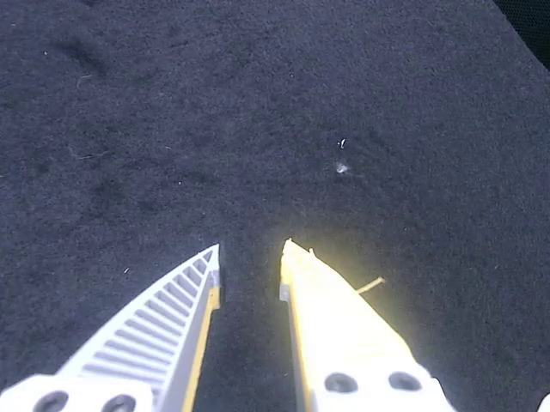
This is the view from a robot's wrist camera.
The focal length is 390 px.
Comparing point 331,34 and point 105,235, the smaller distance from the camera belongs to point 105,235.
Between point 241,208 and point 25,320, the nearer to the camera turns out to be point 25,320.
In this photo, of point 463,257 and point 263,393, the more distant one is point 463,257.
